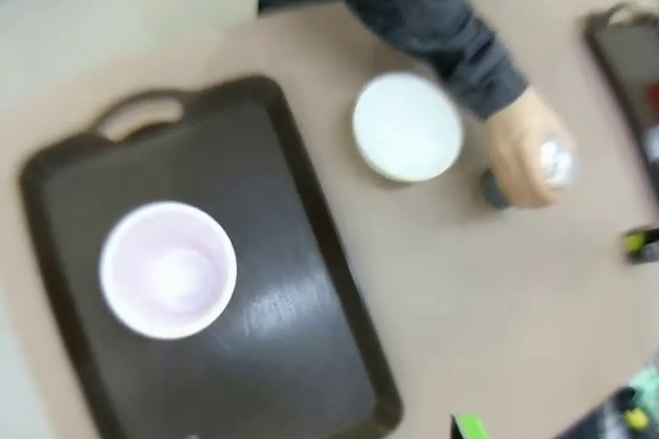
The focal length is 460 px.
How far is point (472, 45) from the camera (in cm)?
35.6
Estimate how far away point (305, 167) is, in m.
0.448
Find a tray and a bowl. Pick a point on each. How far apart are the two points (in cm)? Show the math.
Tray: pixel (283, 387), depth ≈ 45.3 cm
Bowl: pixel (407, 126), depth ≈ 44.7 cm
Gap across the image ≈ 29.3 cm
Depth gap = 45.3 - 44.7 = 0.6 cm
Straight-line distance = √(gap across the image² + depth gap²) = √(29.3² + 0.6²) = 29.3 cm
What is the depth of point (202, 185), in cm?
44.8
